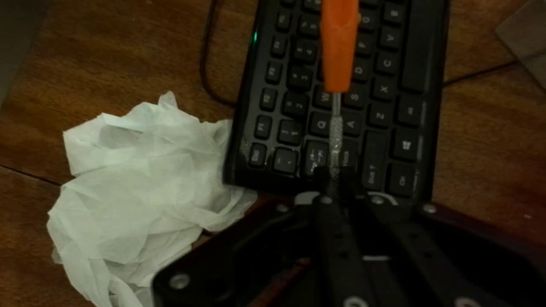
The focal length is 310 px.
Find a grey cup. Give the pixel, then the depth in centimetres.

This photo doesn't show any grey cup.

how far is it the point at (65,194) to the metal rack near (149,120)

I can't find the metal rack in this picture.

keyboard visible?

Yes.

